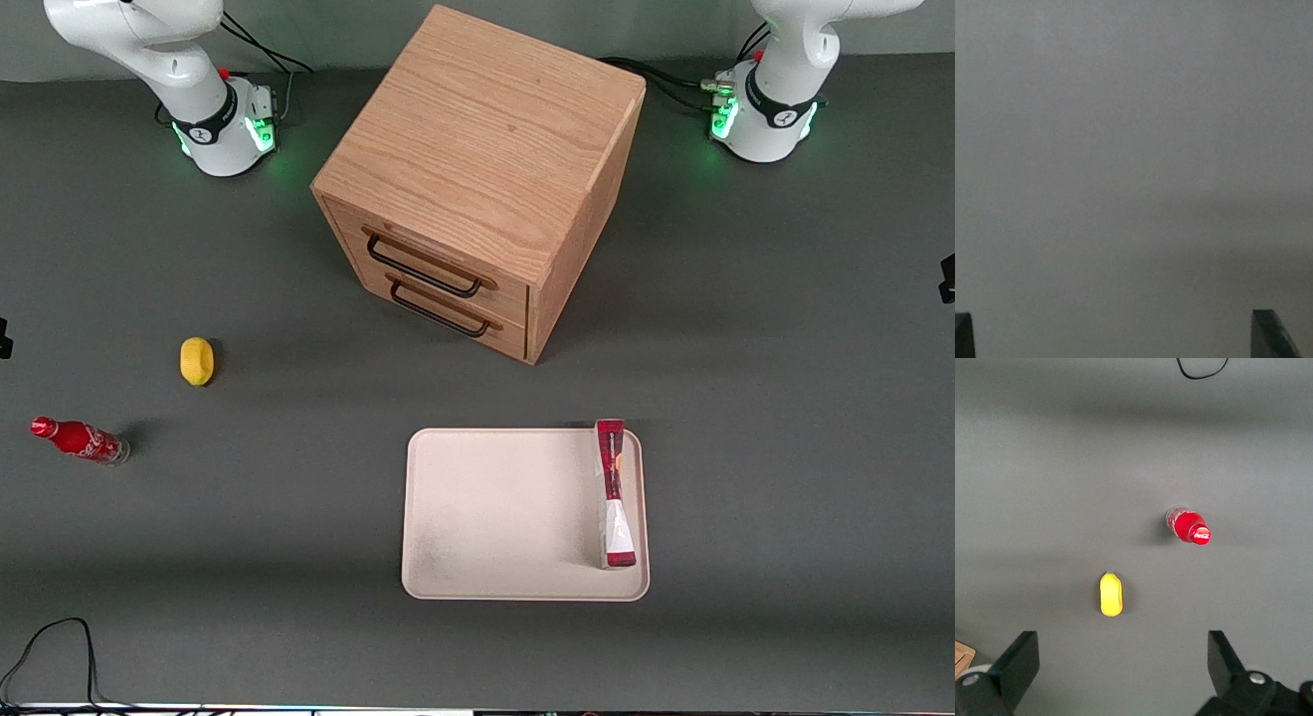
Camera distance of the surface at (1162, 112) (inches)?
Its depth is about 22.7 inches.
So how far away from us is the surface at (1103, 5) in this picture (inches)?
I'd say 21.7 inches.
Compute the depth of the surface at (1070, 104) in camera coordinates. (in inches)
Estimated at 22.8 inches.
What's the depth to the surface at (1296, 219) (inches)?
Approximately 23.5 inches.
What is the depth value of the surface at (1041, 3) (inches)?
21.8 inches or so.
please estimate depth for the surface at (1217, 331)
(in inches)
I'd say 24.9 inches.
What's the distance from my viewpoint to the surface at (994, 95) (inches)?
Roughly 22.8 inches.
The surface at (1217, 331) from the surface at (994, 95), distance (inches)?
Best guess: 16.3 inches.
